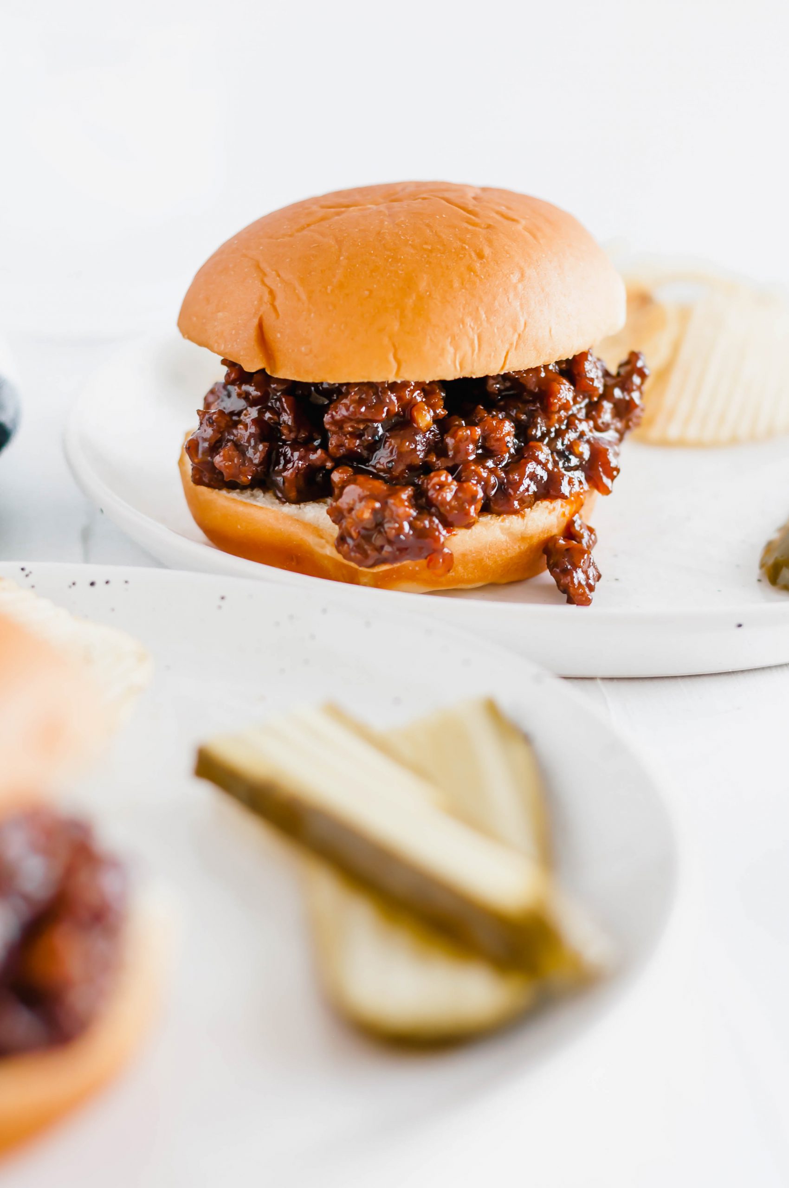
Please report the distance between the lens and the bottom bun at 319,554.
around 35.9 cm
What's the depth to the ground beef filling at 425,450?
around 35.6 cm
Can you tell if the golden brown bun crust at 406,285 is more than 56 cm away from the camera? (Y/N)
N
